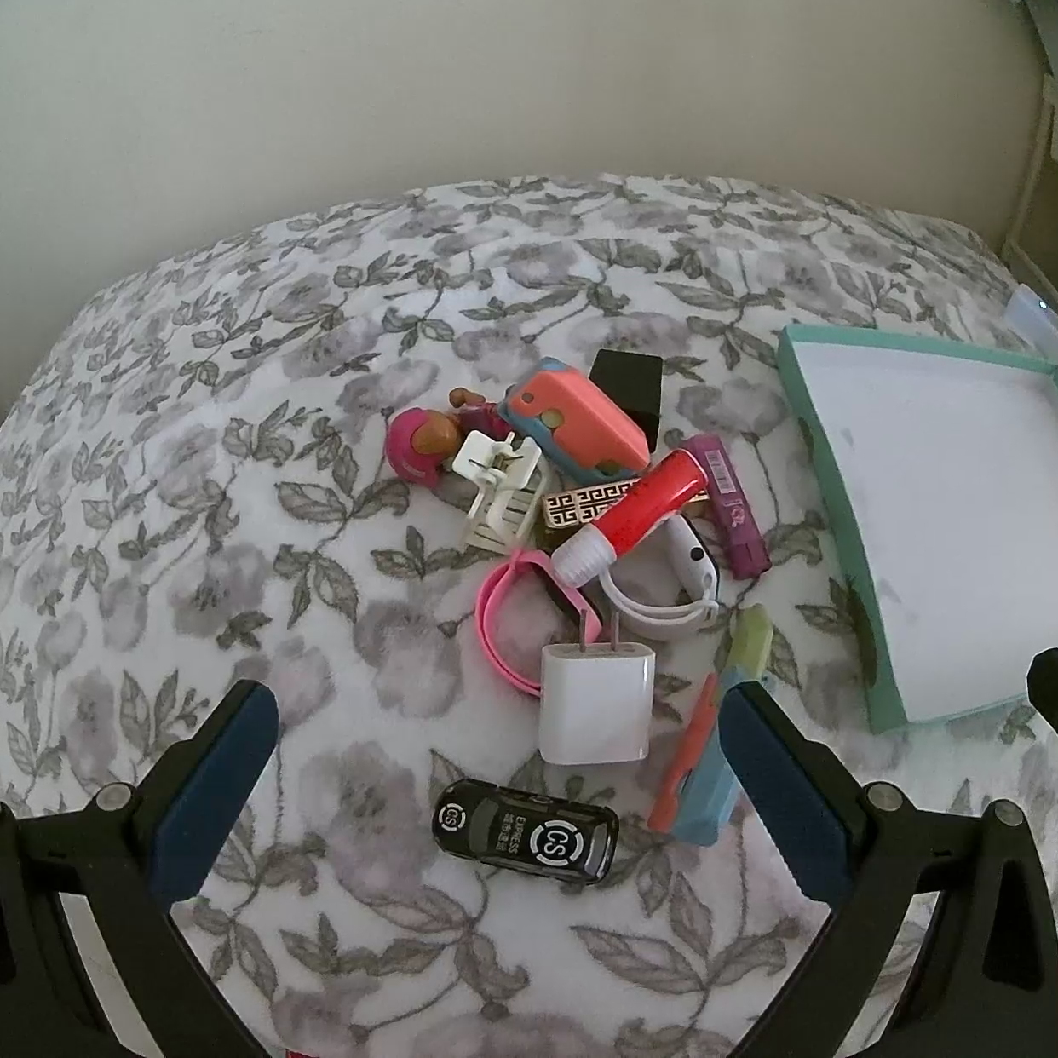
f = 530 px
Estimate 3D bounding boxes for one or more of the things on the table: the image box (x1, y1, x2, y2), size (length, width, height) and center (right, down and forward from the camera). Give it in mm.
black toy car: [432, 779, 618, 884]; [69, 31, 26]; [0, 116, 177] mm
white power adapter: [538, 639, 655, 765]; [43, 41, 41]; [27, 69, 191] mm
white wristband: [599, 515, 719, 641]; [44, 43, 32]; [58, 27, 217] mm

